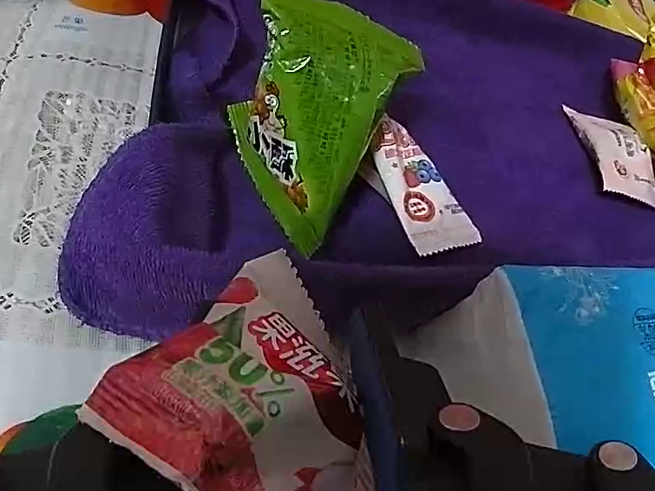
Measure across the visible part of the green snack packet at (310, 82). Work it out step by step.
Physical span: about 7.4 cm
Endpoints: (252, 183), (353, 9)
Span in the image = sqrt((353 - 252)^2 + (183 - 9)^2) = 201 px
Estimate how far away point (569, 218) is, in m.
0.230
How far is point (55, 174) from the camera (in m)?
0.186
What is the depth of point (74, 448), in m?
0.069
